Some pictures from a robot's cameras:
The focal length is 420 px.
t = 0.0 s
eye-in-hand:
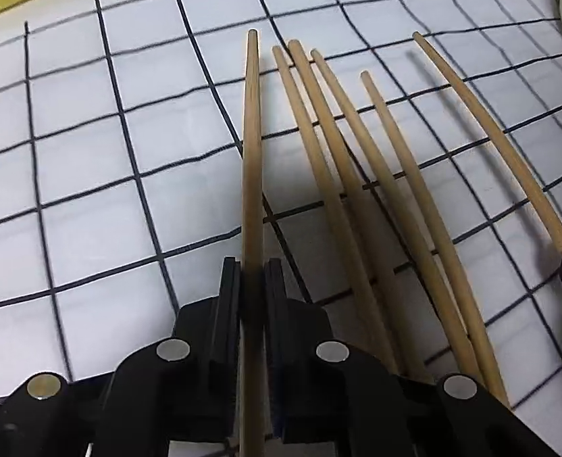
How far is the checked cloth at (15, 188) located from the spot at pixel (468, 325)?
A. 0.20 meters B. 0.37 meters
A.
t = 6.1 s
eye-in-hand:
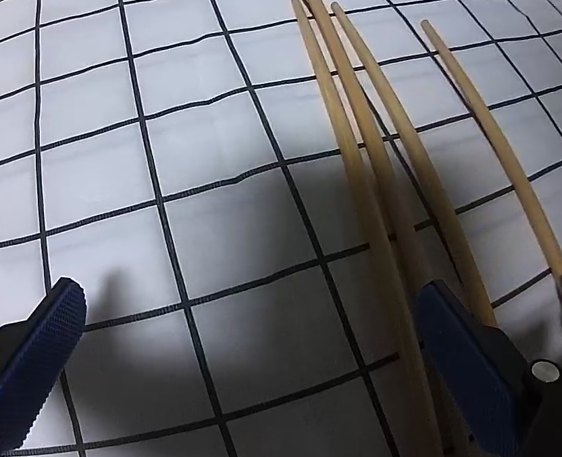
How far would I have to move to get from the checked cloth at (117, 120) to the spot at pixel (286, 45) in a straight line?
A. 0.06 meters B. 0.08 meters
B.
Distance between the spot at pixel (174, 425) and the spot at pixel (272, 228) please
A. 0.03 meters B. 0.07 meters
B.
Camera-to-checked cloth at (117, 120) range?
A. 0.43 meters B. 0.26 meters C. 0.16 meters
C.
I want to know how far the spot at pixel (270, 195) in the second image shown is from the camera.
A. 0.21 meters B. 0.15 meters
B.
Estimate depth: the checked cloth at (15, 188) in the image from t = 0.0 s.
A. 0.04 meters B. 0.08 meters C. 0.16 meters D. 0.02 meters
C.
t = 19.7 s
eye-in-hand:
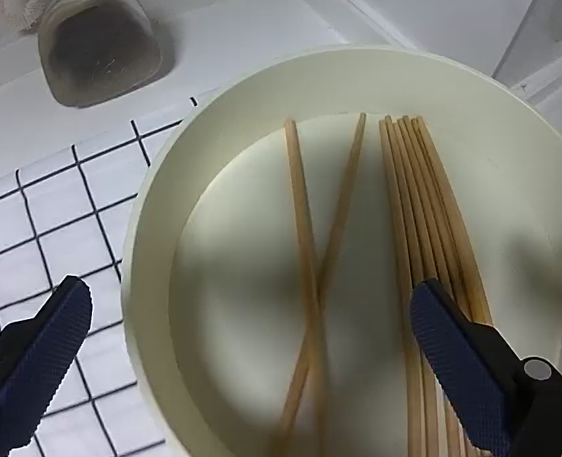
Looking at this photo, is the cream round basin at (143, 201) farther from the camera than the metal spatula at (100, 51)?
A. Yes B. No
B.
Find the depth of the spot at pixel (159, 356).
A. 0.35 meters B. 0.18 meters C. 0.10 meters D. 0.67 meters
B.
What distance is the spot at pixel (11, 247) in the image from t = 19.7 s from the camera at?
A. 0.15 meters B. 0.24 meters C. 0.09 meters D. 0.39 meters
B.
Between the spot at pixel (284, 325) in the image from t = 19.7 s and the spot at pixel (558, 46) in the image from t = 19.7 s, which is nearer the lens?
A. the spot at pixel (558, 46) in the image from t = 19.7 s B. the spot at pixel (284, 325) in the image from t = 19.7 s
B.
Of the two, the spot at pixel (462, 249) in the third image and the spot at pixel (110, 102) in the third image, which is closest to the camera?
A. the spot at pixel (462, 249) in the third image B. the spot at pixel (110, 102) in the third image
A.
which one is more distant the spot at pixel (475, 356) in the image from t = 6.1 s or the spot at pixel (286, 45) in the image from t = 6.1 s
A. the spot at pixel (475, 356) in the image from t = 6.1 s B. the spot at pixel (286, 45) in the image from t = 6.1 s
B.
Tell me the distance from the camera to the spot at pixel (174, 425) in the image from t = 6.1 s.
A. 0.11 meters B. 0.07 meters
A.
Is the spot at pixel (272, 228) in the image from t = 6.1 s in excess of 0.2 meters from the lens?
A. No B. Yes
A.
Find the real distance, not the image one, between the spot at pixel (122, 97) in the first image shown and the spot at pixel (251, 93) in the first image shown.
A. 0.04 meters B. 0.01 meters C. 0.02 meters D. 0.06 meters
D.
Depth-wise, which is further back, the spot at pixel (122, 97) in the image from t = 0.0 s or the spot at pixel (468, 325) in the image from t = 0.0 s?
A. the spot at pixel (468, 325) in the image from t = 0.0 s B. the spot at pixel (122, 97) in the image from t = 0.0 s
B.
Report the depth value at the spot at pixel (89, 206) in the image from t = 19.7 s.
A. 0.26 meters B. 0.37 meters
A.
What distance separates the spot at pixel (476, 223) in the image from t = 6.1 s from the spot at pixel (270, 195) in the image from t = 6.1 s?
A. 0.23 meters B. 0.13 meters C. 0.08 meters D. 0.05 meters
C.
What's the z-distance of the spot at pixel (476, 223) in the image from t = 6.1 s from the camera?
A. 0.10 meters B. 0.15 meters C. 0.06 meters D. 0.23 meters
B.
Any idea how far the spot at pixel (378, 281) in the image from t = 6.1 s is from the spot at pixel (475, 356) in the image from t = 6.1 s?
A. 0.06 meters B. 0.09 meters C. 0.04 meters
A.
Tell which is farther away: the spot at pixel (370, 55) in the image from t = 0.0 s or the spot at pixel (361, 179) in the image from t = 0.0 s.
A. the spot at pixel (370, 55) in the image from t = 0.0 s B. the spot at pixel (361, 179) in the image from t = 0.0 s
A.
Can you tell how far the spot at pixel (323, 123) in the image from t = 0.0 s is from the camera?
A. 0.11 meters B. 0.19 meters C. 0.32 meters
B.
